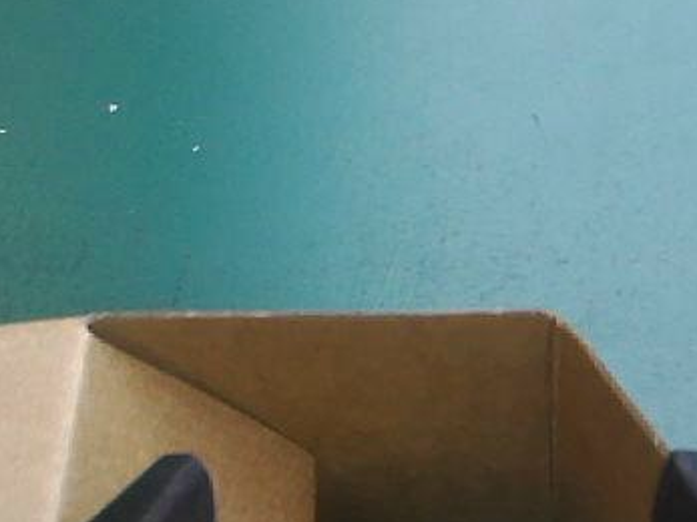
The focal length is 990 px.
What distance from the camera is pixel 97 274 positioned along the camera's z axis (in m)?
0.435

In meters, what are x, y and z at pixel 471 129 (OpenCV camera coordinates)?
(0.054, -0.058, 0.437)

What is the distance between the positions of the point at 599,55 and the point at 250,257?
0.594 feet

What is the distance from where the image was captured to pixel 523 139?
43.1 centimetres

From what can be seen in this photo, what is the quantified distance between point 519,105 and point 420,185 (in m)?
0.059

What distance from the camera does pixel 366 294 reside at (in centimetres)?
41.3

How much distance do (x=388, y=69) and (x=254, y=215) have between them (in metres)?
0.093

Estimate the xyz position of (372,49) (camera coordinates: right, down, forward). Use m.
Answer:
(0.011, -0.098, 0.461)

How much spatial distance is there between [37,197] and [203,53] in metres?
0.101

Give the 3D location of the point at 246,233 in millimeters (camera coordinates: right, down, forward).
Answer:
(-44, -12, 432)

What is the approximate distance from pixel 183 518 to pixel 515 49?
1.232ft

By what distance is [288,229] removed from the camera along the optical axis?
16.94 inches

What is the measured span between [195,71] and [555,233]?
185 mm

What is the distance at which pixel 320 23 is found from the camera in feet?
1.546

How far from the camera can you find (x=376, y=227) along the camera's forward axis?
425mm

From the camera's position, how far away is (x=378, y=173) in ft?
1.427

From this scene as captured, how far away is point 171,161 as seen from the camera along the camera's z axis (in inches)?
17.79

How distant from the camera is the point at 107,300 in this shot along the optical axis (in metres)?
0.429
